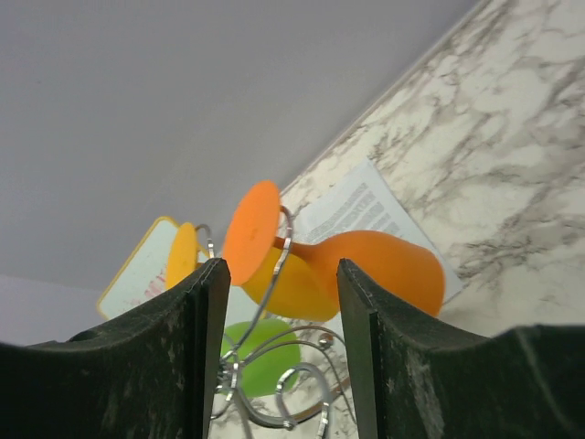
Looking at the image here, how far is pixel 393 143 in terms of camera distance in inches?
24.95

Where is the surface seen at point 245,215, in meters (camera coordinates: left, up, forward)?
(0.036, 0.005, 0.259)

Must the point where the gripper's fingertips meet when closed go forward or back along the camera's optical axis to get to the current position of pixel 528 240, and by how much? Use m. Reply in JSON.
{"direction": "forward", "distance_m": 0.272}

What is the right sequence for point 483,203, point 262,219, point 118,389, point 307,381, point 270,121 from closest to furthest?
point 118,389
point 262,219
point 483,203
point 307,381
point 270,121

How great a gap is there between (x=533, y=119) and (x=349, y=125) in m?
0.34

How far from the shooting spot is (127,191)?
752mm

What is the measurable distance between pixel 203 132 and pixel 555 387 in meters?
0.71

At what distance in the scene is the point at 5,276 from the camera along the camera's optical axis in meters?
0.86

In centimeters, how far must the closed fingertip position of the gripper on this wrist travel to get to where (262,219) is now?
9.1

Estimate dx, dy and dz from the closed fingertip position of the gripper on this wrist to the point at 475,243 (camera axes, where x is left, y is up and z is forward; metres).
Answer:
(-0.242, -0.009, 0.318)

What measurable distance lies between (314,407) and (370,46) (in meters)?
0.58

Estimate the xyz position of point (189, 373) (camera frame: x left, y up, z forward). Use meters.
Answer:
(0.028, -0.040, 0.095)

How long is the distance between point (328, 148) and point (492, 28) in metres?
0.35

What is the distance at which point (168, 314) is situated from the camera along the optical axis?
88 mm

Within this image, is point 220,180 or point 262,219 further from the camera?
point 220,180

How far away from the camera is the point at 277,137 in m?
0.73

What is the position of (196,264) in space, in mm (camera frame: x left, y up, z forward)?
(80, -34, 289)

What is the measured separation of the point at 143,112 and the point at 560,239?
0.65 meters

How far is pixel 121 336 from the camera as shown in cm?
7.3

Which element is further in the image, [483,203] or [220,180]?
[220,180]

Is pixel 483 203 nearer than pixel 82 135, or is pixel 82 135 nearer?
pixel 483 203

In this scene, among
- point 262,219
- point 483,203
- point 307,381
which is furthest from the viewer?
point 307,381

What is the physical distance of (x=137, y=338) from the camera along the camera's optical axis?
0.07m

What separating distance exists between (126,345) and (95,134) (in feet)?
2.25

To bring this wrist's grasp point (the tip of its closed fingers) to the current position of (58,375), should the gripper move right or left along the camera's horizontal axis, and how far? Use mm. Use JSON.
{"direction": "left", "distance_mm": 25}

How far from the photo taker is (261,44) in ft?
1.92

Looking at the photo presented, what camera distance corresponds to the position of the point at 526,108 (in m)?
0.48
